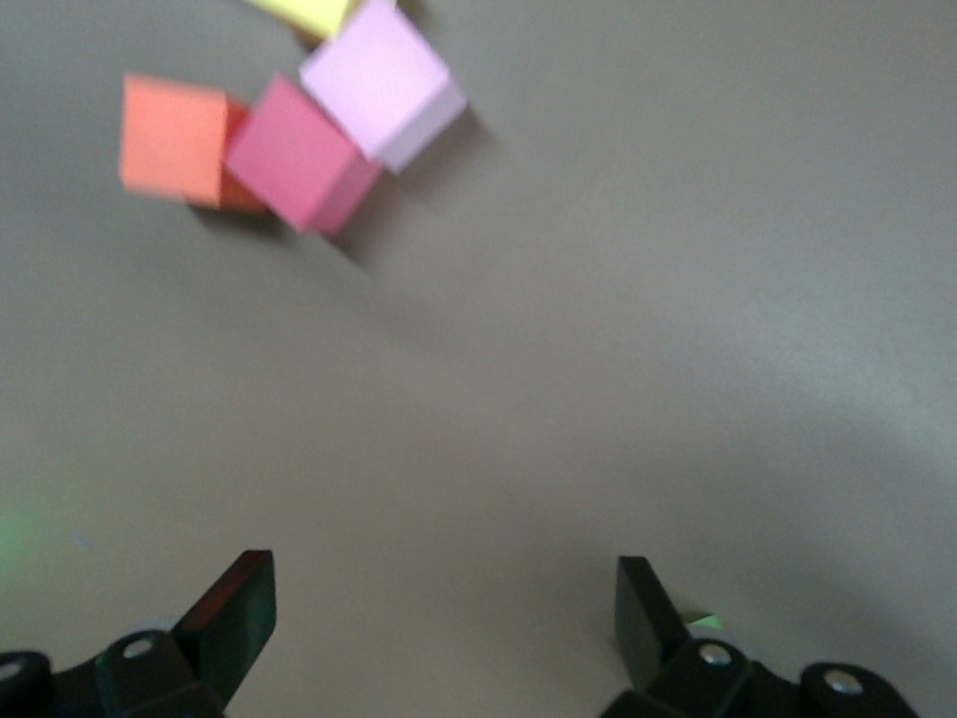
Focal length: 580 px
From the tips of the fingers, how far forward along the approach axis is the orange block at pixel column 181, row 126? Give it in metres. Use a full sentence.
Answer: Only counting the approach direction, the orange block at pixel column 181, row 126 is forward of the fingertip plane by 0.184 metres.
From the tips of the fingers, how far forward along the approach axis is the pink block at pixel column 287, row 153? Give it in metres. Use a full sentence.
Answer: Only counting the approach direction, the pink block at pixel column 287, row 153 is forward of the fingertip plane by 0.178 metres.
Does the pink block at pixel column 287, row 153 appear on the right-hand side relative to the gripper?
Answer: no
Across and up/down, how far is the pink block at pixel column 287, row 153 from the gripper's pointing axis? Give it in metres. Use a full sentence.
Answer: To center the pink block at pixel column 287, row 153 on the tool axis, the gripper moves 0.101 metres to the left and 0.167 metres up.
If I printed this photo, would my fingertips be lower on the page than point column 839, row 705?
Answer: No.
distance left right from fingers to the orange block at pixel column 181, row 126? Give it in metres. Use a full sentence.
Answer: The left-right offset of the orange block at pixel column 181, row 126 with respect to the end effector is 0.164 metres to the left.
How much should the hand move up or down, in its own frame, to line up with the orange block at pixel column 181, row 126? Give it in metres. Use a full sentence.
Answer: The up/down move of the end effector in its own frame that lines it up with the orange block at pixel column 181, row 126 is 0.185 metres up.
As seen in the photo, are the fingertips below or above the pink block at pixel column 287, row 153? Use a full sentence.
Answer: The fingertips appear below the pink block at pixel column 287, row 153 in the photo.
